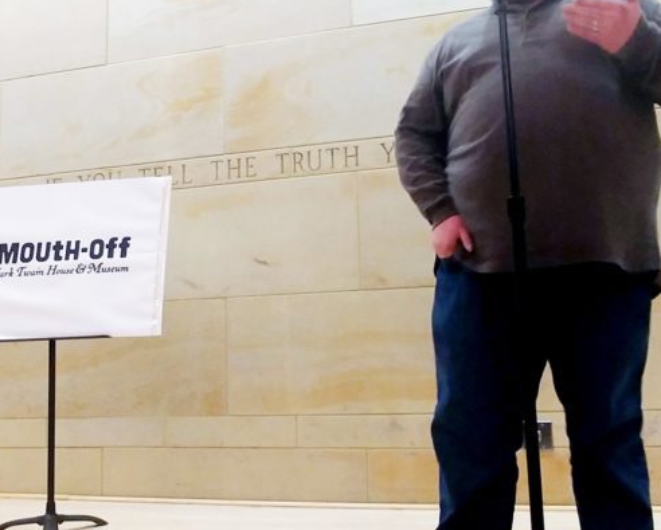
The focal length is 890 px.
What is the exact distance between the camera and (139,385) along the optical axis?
3796 mm

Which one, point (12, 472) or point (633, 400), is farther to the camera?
point (12, 472)

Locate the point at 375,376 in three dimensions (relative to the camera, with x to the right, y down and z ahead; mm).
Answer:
(175, 427, 3469)

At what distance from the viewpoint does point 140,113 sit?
3919 millimetres

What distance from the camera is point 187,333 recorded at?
12.3ft

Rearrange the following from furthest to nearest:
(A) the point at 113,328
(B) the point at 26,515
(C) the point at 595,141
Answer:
(B) the point at 26,515
(A) the point at 113,328
(C) the point at 595,141

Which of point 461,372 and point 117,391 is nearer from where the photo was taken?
point 461,372

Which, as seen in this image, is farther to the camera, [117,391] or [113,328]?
[117,391]

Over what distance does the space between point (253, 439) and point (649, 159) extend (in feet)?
7.76

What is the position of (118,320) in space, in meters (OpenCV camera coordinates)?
(-0.66, 0.17, 2.82)

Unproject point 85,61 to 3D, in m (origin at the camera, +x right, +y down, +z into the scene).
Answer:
(-1.12, -0.94, 4.03)

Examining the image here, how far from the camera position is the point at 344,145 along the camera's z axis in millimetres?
3591

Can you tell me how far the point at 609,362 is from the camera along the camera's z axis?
1.57 m

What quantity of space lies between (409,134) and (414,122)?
0.09ft

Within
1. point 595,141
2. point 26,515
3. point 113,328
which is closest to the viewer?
point 595,141

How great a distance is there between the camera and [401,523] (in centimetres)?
300

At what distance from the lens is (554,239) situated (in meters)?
1.54

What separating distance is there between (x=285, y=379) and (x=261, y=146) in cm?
97

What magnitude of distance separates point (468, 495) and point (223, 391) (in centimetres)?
216

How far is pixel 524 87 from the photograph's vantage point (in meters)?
1.59

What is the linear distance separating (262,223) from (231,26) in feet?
2.94

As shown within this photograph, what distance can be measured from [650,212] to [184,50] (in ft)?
8.94

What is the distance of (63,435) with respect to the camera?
152 inches
